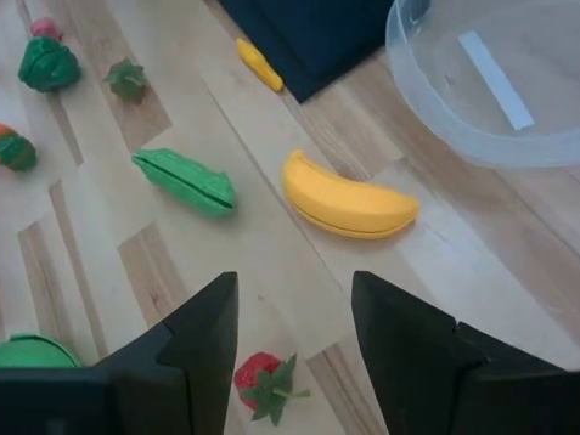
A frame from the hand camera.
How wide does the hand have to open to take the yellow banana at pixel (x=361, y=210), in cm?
3
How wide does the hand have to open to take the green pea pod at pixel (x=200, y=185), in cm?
3
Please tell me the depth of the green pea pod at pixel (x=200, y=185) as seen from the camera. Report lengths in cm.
29
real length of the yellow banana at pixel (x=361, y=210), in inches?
3
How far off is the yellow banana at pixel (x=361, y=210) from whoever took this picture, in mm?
241
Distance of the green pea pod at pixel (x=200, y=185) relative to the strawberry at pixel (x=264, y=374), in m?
0.14
